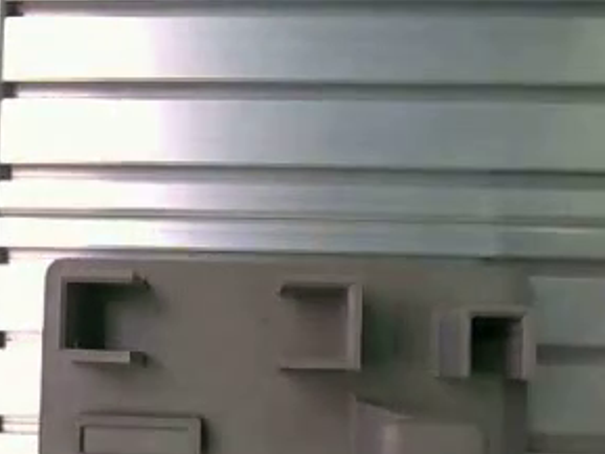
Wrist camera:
Query: What's the camera depth reading for the grey block at x=285, y=446? Reply in plain English.
Result: The grey block at x=285, y=446 sits about 36.7 centimetres away.
Query: What is the distance between the camera and the surface at x=218, y=346? Reply in plain English.
Result: Maybe 37.3 centimetres.
Query: Depth to the surface at x=289, y=421, please. Reply in plain English.
Result: Its depth is about 36.9 centimetres.
Query: What is the Euclidean distance between the grey block at x=285, y=446 and the surface at x=304, y=185? Reply in plain English.
Result: Around 12.1 centimetres, point to point.
Query: At what distance from the camera does the surface at x=84, y=388 appear? Reply in plain English.
Result: About 36.6 centimetres.
Query: Depth ordering question: the surface at x=107, y=446 in front of the surface at x=572, y=19 relative to the camera?
Result: Yes
Query: Estimate the camera's range to the surface at x=304, y=185. Reply in plain English.
Result: I'd estimate 39.4 centimetres.
